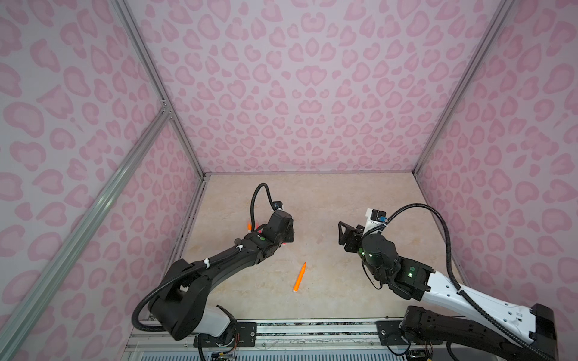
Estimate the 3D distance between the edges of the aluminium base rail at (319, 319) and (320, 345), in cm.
7.5
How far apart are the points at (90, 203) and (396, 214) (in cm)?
83.1
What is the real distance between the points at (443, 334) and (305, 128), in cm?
89.1
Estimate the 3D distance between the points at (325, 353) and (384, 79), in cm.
101.4
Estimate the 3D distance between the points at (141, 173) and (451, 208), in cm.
128.3
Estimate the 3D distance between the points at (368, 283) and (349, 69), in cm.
82.6
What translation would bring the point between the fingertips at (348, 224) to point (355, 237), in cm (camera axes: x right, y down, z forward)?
-0.6, 2.0, -10.8
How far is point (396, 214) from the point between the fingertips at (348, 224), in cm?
17.4
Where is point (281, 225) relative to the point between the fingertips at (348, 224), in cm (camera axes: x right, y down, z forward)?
-21.5, -0.5, -5.7
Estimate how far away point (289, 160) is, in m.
1.208
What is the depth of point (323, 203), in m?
1.105
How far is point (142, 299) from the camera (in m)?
0.389
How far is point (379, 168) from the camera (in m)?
1.262
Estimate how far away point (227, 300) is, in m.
0.825
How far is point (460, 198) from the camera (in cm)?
95.1
